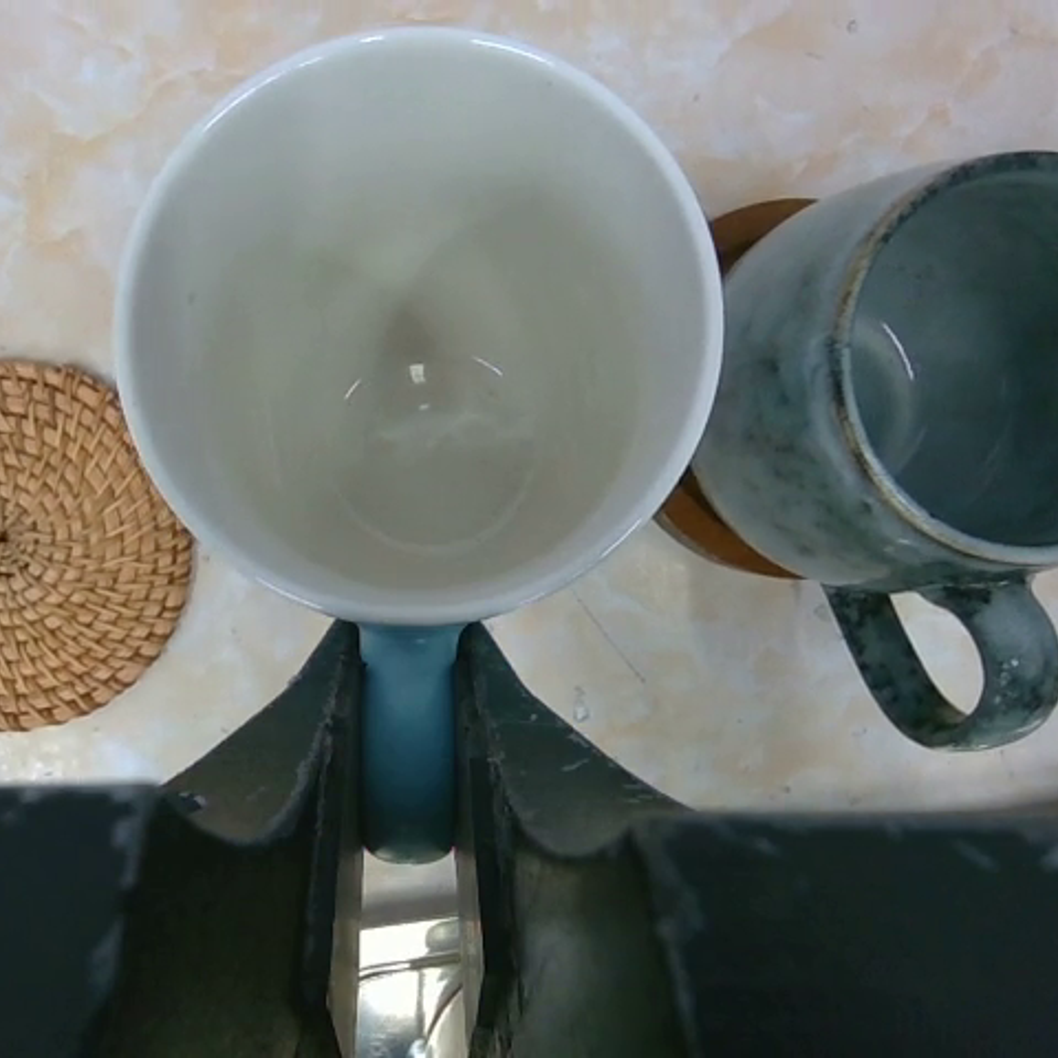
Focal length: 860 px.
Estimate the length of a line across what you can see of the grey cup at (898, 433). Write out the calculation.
Actual span ~ 12.6 cm
Edges: (898, 175), (898, 726)
Span in pixels = 726 - 175 = 551 px
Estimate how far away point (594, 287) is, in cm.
12.9
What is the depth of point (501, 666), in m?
0.118
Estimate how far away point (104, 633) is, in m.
0.247
